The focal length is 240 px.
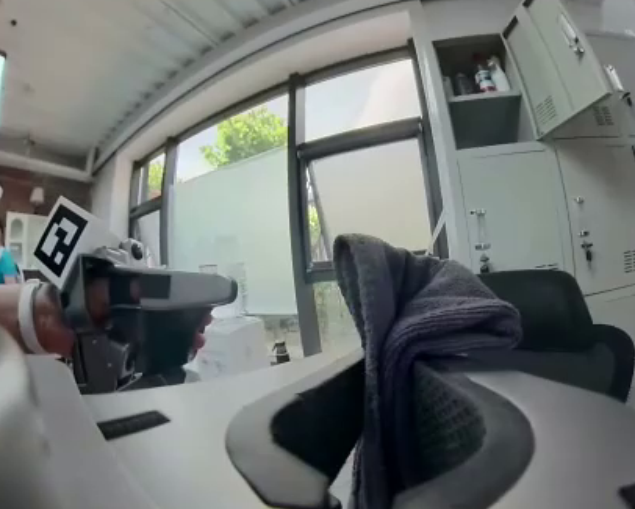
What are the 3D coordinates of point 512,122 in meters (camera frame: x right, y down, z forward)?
(0.665, -0.469, 0.579)

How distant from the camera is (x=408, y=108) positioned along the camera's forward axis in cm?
133.4

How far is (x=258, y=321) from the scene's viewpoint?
4.525 ft

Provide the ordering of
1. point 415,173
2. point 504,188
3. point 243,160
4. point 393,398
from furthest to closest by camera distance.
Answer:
point 243,160, point 415,173, point 504,188, point 393,398

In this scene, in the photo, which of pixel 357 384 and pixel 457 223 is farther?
pixel 457 223

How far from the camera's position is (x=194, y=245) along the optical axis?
7.461 feet

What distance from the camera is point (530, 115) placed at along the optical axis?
1.412ft

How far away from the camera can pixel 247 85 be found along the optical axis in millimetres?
1803

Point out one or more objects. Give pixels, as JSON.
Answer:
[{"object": "cloth", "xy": [421, 318]}]

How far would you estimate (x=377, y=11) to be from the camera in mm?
1077

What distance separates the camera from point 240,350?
1225 mm

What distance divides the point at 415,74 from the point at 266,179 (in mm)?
1321

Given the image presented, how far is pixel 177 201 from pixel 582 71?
9.932 feet

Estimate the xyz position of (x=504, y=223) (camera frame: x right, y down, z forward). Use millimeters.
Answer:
(485, -76, 496)

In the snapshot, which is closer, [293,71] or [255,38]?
[255,38]

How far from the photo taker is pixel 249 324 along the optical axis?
1306 millimetres

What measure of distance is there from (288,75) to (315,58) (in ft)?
0.953

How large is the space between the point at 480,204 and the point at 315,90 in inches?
67.78
